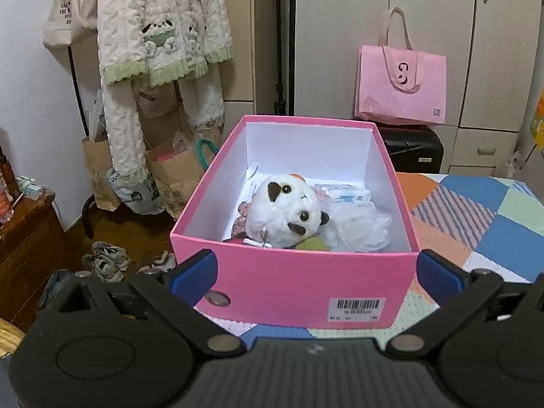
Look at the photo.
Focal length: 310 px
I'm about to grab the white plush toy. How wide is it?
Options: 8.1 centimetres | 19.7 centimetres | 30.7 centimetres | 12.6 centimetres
8.1 centimetres
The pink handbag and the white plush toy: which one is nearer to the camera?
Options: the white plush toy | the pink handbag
the white plush toy
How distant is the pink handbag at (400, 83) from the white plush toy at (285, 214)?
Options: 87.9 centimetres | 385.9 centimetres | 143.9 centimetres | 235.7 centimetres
87.9 centimetres
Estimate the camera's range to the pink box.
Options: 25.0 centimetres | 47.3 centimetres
25.0 centimetres
